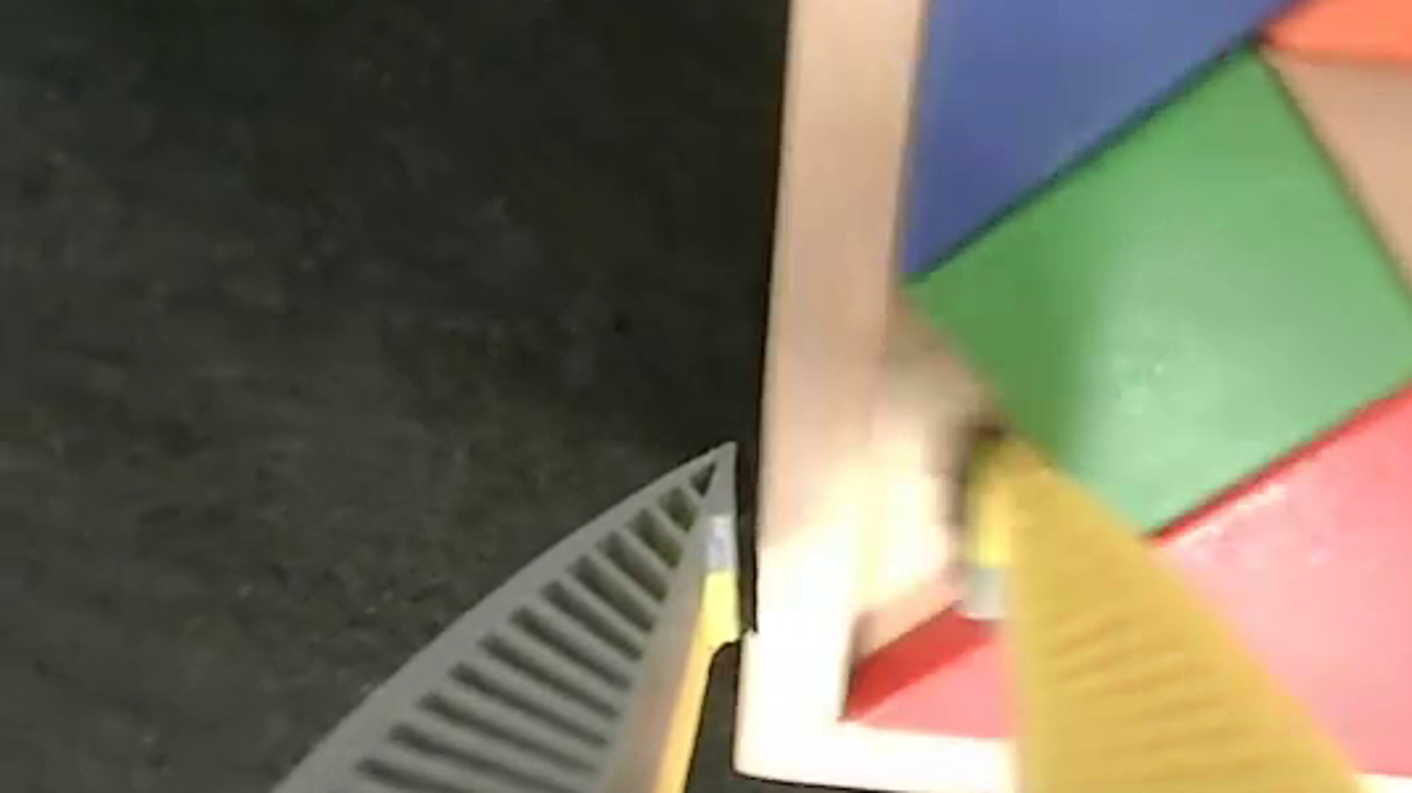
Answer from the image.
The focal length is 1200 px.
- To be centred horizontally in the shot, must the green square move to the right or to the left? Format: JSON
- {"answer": "left"}
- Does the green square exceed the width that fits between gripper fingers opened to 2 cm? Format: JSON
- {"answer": true}
